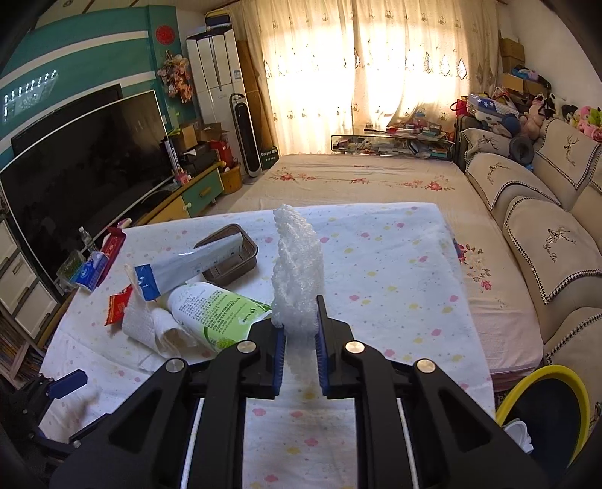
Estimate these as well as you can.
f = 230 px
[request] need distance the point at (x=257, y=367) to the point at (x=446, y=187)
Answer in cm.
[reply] 180 centimeters
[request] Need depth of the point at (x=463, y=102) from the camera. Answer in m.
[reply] 1.53 meters
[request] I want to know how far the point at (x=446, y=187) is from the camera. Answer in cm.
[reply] 141 centimeters
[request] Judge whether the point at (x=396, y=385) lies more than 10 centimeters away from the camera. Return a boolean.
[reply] False
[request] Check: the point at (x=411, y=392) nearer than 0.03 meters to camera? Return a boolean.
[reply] False
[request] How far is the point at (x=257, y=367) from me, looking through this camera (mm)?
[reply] 74 millimeters
